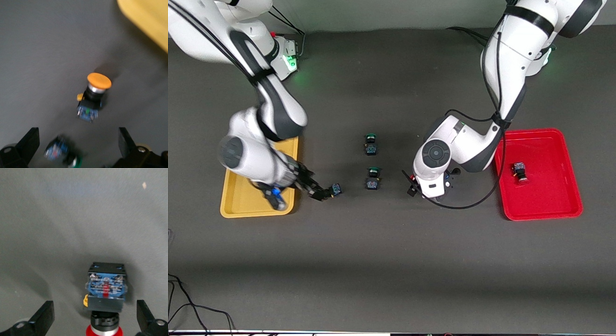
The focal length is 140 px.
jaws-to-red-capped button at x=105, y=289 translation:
right: 1.1 cm, up: 3.6 cm and back: 3.6 cm
